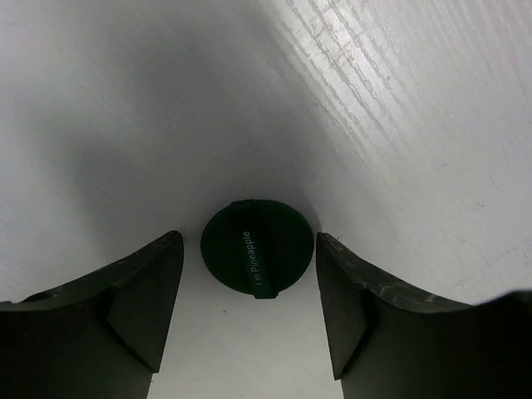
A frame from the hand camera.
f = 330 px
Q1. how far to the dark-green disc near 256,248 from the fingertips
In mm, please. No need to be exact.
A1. 7 millimeters

